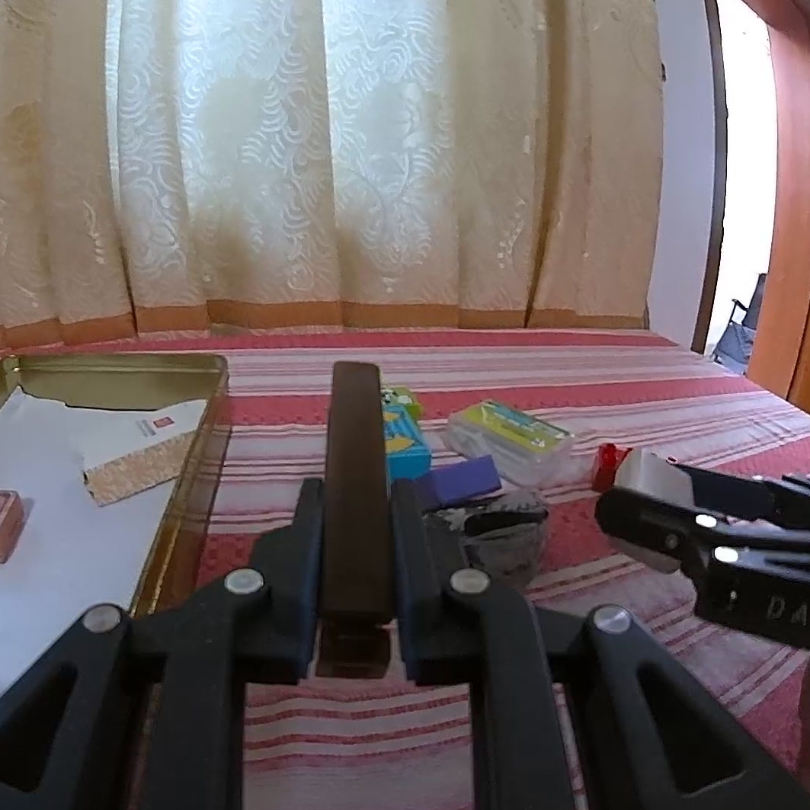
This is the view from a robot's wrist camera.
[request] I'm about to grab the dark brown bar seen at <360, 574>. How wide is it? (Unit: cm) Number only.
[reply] 1.5
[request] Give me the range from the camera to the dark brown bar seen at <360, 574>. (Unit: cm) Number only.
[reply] 9.3
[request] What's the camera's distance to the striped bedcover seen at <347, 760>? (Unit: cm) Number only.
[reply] 11.8
